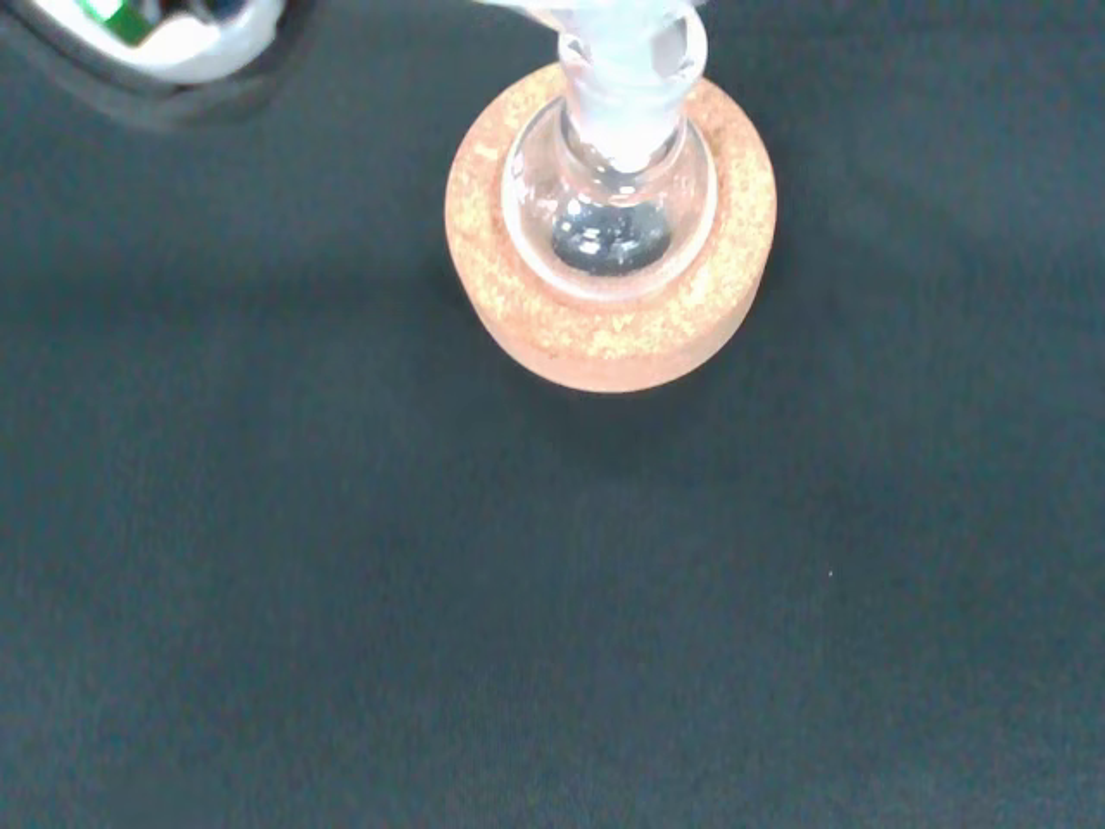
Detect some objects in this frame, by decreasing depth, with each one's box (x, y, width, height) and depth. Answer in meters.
round cork ring: [445, 66, 332, 328], 0.243 m
clear glass flask: [501, 2, 217, 299], 0.227 m

